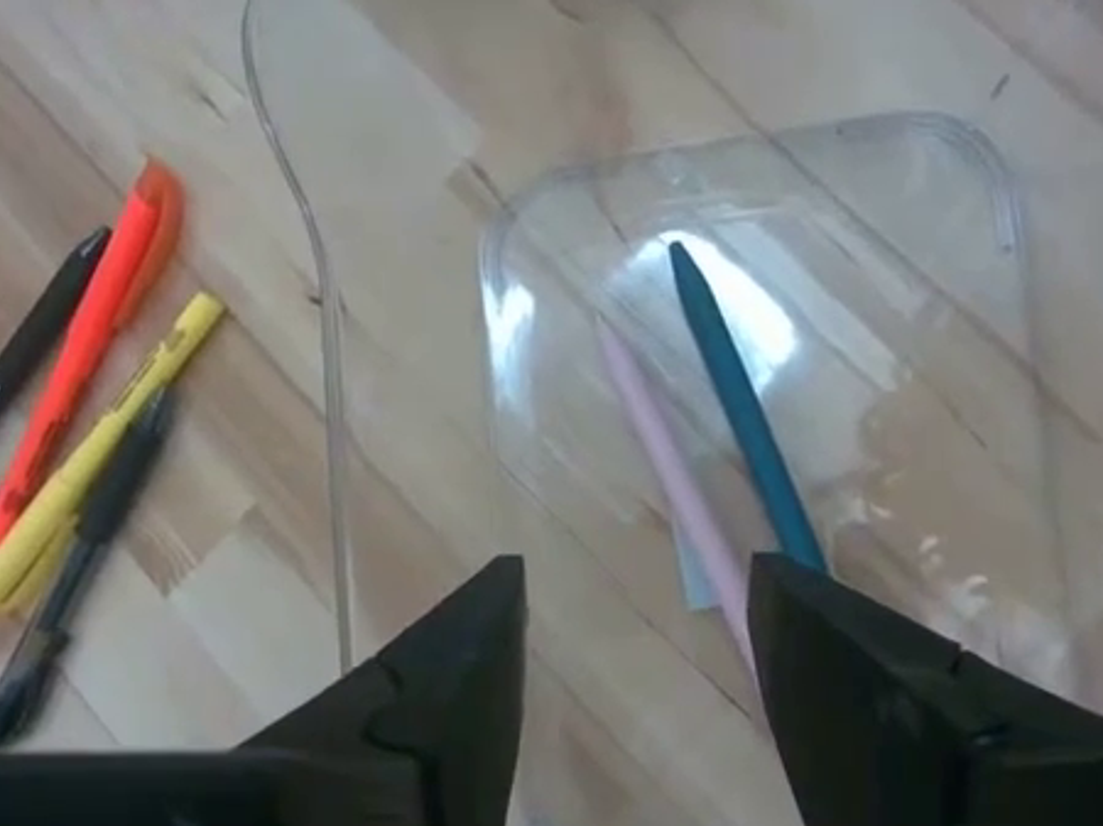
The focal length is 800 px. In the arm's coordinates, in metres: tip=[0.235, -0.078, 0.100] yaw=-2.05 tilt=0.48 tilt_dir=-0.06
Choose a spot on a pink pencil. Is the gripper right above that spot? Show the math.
Pink pencil: at (687, 501)
Spot straight below the gripper: (684, 543)
Offset right in the image ≈ 0.001 m
Offset up in the image ≈ 0.012 m
Image right, in the arm's axes = (cos(yaw), sin(yaw)) = (cos(-2.05), sin(-2.05)) = (-0.461, -0.887)
Image up, in the arm's axes = (-sin(yaw), cos(yaw)) = (0.887, -0.461)
Move = offset right × image right + offset up × image up = 0.001 × (-0.461, -0.887) + 0.012 × (0.887, -0.461) = (0.010, -0.006) m
Goal = tip + move = (0.235, -0.078) + (0.010, -0.006) = (0.245, -0.084) m
Length of the move = √(0.010² + (-0.006)²) = 0.012 m
Lined up (within 0.02 m)? 0.012 < 0.02, so yes
